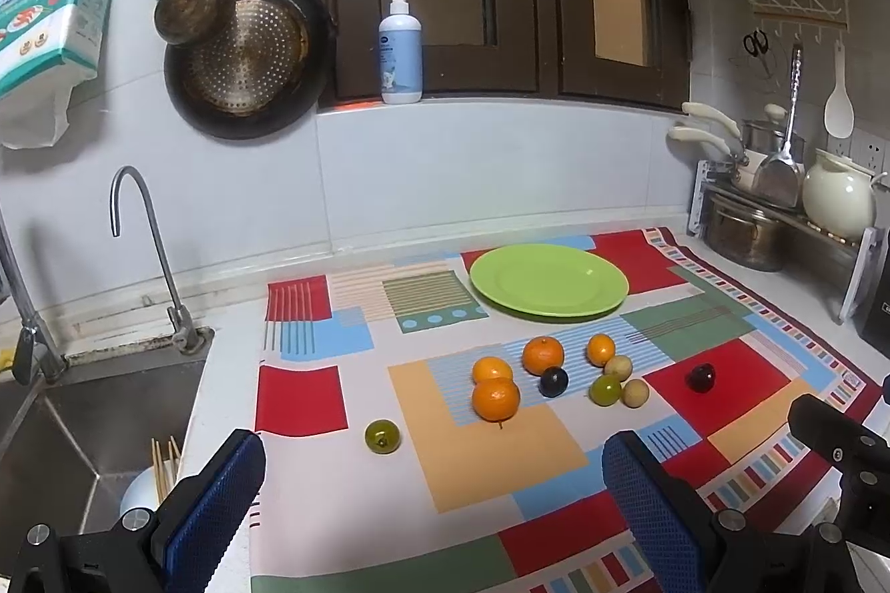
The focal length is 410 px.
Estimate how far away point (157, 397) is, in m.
0.46
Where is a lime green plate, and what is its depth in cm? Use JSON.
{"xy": [547, 281], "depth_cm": 54.9}
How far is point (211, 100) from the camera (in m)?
0.39
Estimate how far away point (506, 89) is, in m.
0.59
